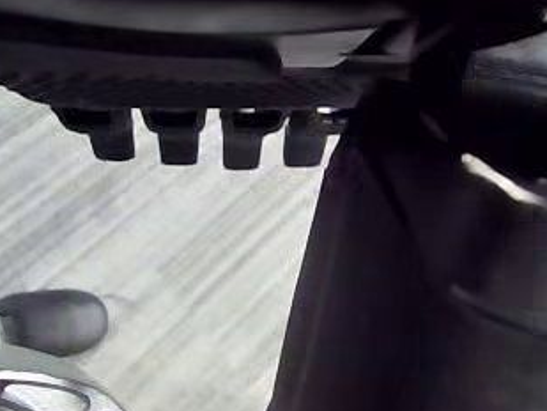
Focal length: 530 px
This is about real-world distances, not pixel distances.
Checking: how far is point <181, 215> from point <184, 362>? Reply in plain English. The Euclidean distance from point <181, 215> to point <184, 362> measures 17.0 centimeters.
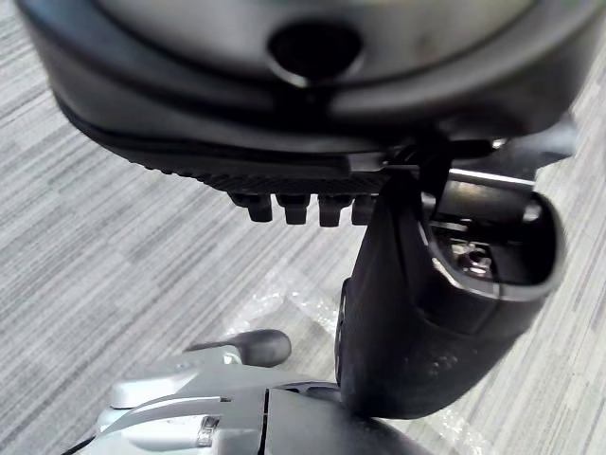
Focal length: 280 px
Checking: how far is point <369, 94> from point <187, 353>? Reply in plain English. The Euclidean distance from point <369, 94> to point <187, 353> measures 52.8 centimeters.
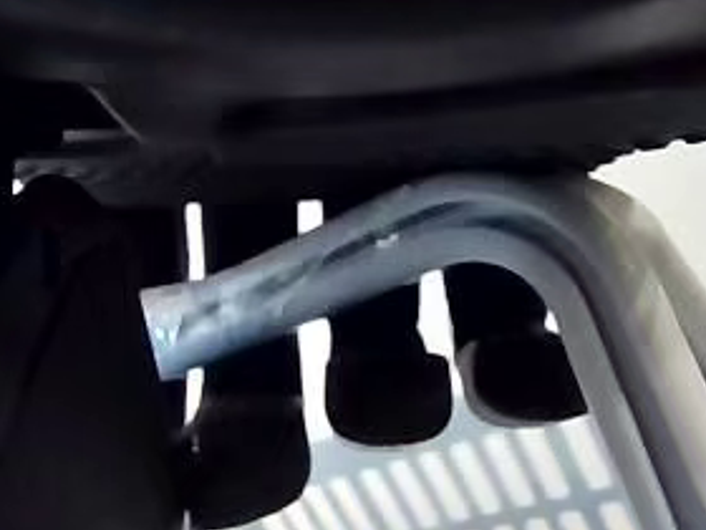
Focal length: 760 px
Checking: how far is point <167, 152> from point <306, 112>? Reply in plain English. The Euclidean distance from point <167, 152> to point <306, 112> measures 1.4 centimeters.
